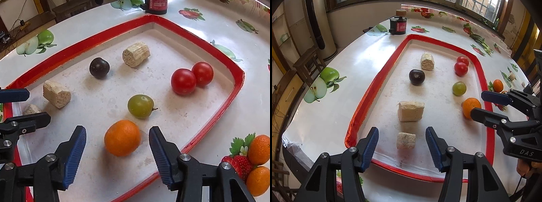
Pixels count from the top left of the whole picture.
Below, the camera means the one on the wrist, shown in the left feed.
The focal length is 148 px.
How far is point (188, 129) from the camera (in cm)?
14.5
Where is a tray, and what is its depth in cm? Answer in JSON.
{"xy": [237, 79], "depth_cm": 15.4}
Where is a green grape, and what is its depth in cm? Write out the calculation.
Position in the image: (140, 106)
Opposite edges: (130, 97), (150, 113)
Size in the image = sqrt((150 - 130)^2 + (113 - 97)^2) = 26 px
Actual size ≈ 2.7 cm
Distance from the camera = focal length * actual size / size in the image = 148 * 2.7 / 26 = 15.4 cm
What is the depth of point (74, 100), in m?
0.19
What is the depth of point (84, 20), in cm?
30.5
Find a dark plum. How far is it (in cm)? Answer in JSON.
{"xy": [99, 67], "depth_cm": 18.9}
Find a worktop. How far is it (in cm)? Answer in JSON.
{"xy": [216, 29], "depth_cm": 26.4}
